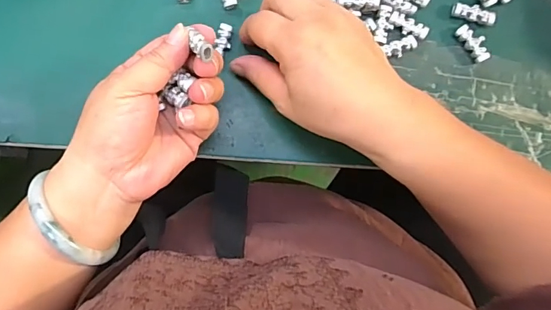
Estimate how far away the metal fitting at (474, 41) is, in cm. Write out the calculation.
Endpoints: (460, 25), (486, 60)
Actual span ≈ 3.3 cm
Apparent span = √((486 − 460)² + (60 − 25)²) = 44 px
Focal length ≈ 430 px
Distance from the camera = focal length × actual span / apparent span = 430 × 3.3 / 44 = 32.2 cm
